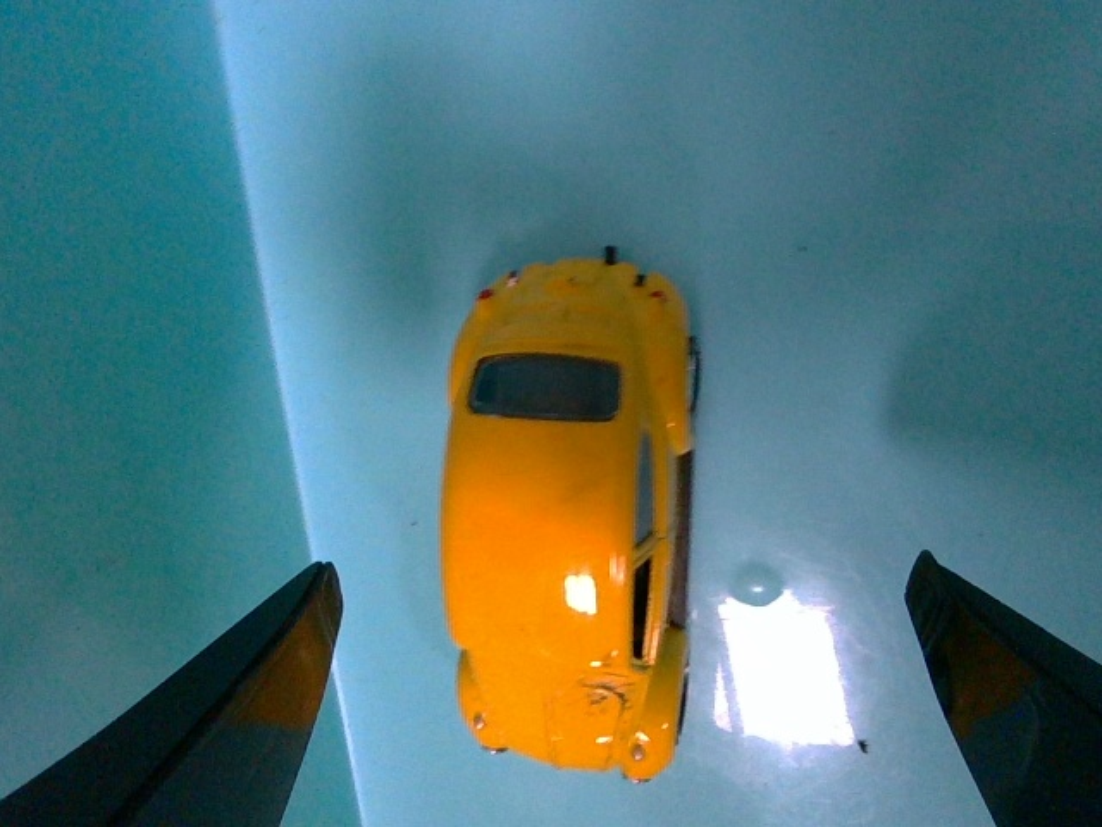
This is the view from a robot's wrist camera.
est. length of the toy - 9 cm
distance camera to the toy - 10 cm
